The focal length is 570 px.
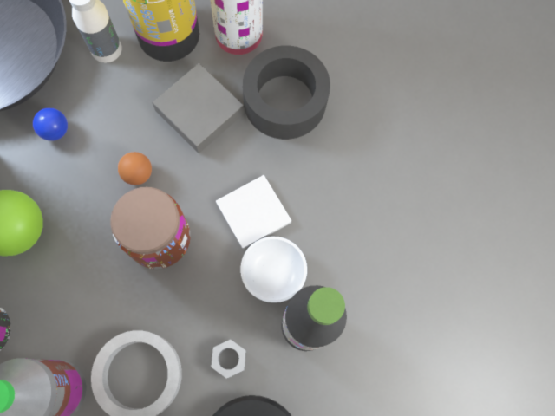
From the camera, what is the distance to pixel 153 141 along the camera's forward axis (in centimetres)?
75.5

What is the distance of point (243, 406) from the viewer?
0.634m

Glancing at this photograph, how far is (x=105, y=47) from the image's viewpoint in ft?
2.468

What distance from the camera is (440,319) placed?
2.302ft

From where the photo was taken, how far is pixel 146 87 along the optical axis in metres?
0.778

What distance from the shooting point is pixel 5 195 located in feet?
2.166

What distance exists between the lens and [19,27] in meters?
0.793

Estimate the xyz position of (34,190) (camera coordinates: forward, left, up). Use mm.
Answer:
(732, 319, 23)

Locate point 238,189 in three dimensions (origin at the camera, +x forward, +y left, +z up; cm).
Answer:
(73.1, 5.0, 2.4)

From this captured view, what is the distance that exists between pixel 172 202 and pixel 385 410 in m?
0.348

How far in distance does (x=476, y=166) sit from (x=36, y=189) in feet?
1.901

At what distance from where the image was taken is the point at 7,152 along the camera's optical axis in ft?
2.446

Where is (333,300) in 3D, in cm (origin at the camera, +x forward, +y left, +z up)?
(47.4, -4.6, -7.7)

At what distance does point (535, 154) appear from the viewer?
766mm
